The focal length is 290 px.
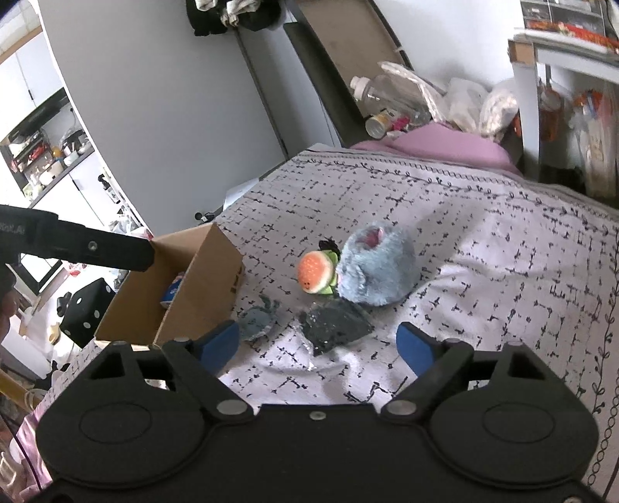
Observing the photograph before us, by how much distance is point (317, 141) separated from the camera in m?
1.461

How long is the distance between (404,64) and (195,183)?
3.807 feet

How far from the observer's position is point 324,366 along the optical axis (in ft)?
0.899

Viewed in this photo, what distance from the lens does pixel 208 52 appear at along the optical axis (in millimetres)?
1155

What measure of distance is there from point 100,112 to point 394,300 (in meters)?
1.430

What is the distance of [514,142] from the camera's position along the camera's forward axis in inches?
20.29

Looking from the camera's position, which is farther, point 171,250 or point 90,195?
point 90,195

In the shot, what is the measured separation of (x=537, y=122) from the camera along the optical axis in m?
0.379

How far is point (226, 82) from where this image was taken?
1.305 m

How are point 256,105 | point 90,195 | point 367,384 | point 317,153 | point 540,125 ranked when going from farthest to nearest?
1. point 90,195
2. point 256,105
3. point 317,153
4. point 540,125
5. point 367,384

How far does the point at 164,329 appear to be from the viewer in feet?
0.902

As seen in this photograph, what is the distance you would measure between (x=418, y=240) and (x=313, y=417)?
34.7cm

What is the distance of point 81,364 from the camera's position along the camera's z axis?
394 millimetres

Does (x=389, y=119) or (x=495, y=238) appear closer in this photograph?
(x=495, y=238)

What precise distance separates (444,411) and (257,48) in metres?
1.657

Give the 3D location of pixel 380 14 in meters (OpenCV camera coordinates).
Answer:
(0.217, -0.825, 0.718)

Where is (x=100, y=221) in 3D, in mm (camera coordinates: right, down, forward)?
(-1902, -293, 1998)

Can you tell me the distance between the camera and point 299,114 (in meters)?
1.396

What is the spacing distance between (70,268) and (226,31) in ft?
7.015

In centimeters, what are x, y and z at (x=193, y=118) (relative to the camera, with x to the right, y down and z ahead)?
(-63.8, -70.0, 126.6)

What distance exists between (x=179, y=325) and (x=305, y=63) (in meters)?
0.687

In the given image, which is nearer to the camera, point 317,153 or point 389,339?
point 389,339

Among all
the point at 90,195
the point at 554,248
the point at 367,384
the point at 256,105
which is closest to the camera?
the point at 367,384
